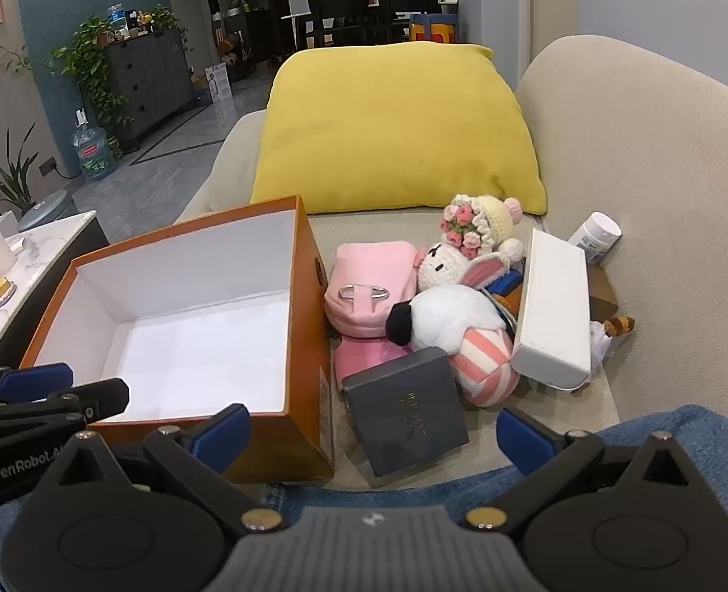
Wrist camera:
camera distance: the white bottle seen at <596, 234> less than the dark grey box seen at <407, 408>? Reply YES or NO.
NO

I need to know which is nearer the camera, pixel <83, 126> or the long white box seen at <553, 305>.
the long white box seen at <553, 305>

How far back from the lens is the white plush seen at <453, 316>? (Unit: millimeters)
268 mm

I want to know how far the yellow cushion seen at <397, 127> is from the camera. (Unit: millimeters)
495 mm

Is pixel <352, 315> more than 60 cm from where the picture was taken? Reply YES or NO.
NO

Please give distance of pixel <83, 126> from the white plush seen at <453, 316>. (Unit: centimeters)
303.3 cm

